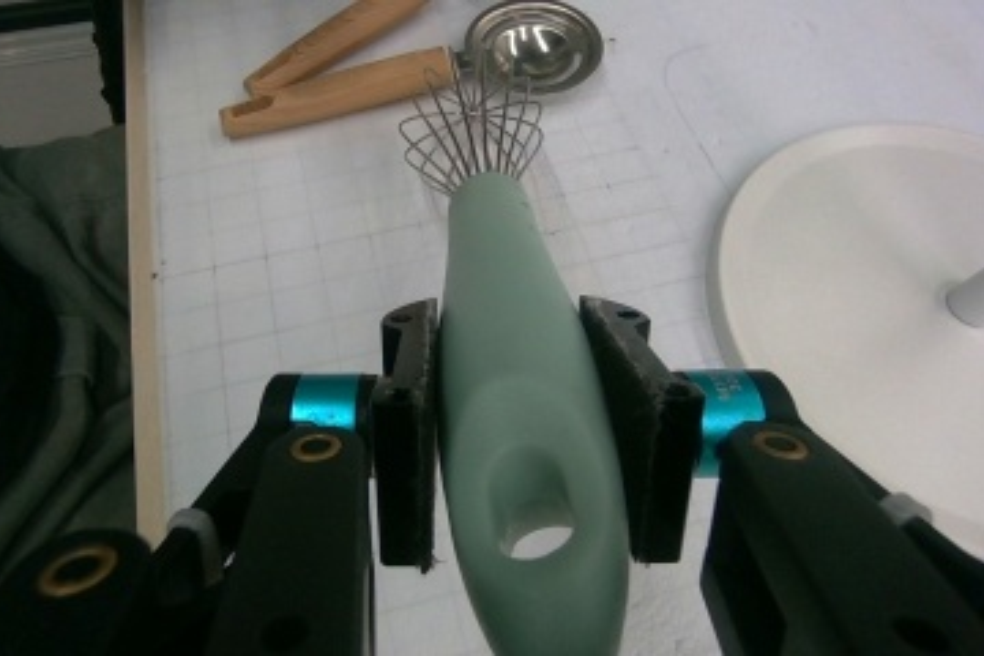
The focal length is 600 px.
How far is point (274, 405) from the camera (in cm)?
7.9
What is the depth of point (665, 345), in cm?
25.1
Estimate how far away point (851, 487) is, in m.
0.061
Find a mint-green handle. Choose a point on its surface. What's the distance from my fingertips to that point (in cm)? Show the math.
Where the fingertips would meet: at (495, 361), depth ≈ 11.2 cm
Mint-green handle: at (531, 455), depth ≈ 7.7 cm
Ahead = object depth - fingertip depth = 7.7 - 11.2 = -3.5 cm
Right of the fingertips ≈ 0.2 cm
Down from the fingertips ≈ 1.0 cm
Total distance = √(ahead² + right² + down²) = √((-3.5)² + 0.2² + 1.0²) = 3.6 cm
